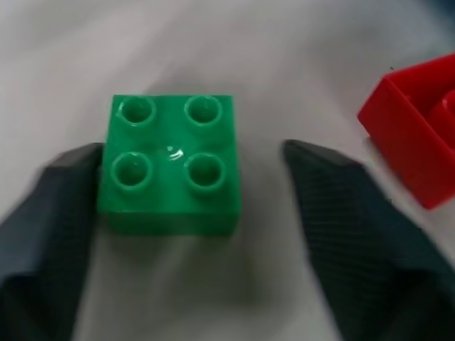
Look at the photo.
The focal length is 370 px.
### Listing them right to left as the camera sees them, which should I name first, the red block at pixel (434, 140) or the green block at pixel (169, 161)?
the red block

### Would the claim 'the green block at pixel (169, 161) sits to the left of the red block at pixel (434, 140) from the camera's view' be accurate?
yes

